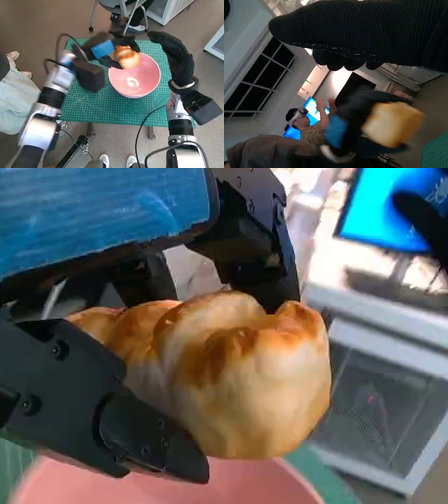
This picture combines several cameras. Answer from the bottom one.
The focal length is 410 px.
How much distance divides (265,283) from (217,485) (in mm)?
191

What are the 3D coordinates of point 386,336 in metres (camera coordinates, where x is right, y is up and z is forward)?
(0.391, -0.003, 0.989)

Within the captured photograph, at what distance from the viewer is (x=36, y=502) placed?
0.210 meters

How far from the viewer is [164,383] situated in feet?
0.358

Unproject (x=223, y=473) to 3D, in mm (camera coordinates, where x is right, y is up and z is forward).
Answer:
(0, -98, 289)

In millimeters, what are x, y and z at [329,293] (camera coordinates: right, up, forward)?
(249, 101, 976)

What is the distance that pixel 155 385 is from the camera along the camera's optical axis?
4.33 inches

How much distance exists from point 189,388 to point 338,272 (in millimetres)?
1064

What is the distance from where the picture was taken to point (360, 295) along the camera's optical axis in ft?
3.171

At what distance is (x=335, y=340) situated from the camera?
102.8 cm

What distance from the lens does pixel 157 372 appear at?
0.110 metres

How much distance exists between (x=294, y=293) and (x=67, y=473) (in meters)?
0.174

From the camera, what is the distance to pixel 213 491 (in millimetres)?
288

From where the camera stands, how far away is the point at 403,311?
961mm

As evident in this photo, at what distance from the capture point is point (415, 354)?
3.232ft

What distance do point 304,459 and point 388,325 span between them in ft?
2.002
